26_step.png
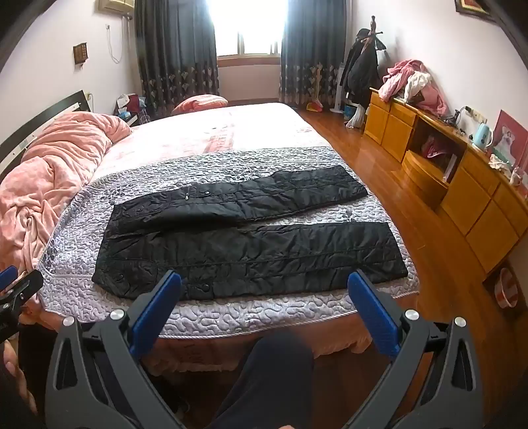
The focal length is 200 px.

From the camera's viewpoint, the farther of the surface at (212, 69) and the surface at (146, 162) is the surface at (212, 69).
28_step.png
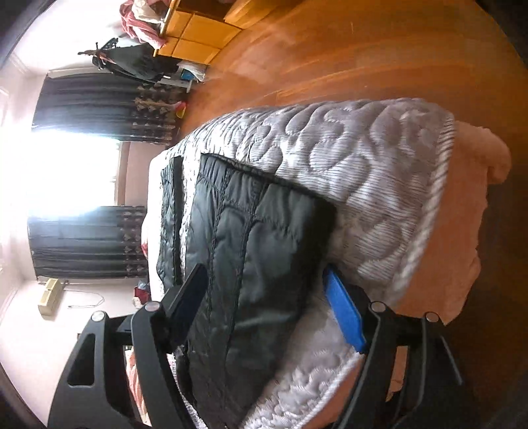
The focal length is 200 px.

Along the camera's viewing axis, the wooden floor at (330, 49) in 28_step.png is 0.59m out.
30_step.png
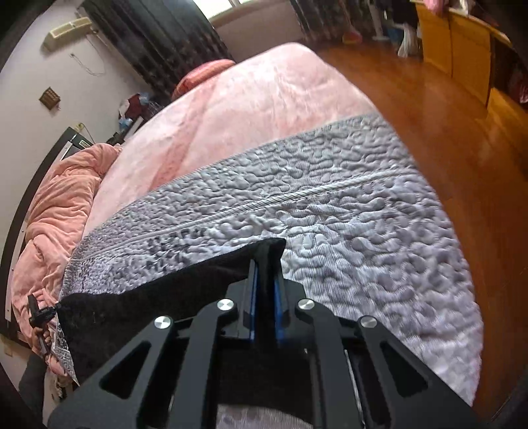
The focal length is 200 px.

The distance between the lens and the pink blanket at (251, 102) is 0.56m.
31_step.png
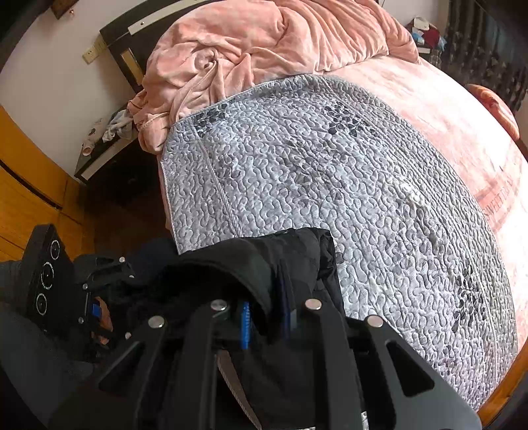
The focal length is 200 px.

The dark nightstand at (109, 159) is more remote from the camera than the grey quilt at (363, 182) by 0.42m.
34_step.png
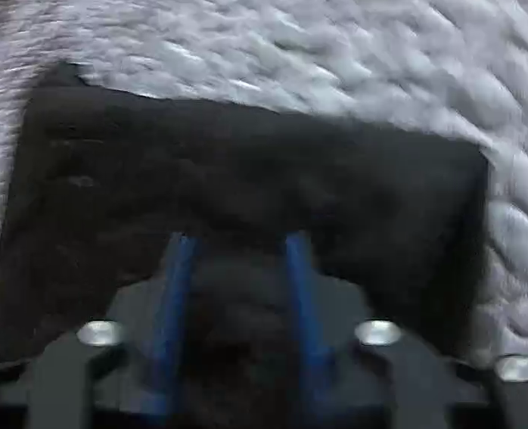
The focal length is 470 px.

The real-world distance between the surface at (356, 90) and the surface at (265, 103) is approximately 0.06m.
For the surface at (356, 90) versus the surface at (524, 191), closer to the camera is the surface at (524, 191).
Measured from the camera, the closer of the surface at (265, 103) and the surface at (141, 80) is the surface at (265, 103).
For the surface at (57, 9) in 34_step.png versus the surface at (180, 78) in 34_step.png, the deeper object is the surface at (57, 9) in 34_step.png.
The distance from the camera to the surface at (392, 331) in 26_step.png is 0.07m.
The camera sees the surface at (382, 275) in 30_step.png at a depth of 0.21m.
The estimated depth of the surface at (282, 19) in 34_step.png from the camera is 0.25m.
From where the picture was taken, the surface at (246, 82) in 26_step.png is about 2.77m away.
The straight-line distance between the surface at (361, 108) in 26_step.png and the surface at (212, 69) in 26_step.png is 2.27m.
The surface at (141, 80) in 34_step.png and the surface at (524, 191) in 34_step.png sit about 0.28m from each other.
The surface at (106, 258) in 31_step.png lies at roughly 0.17m from the camera.
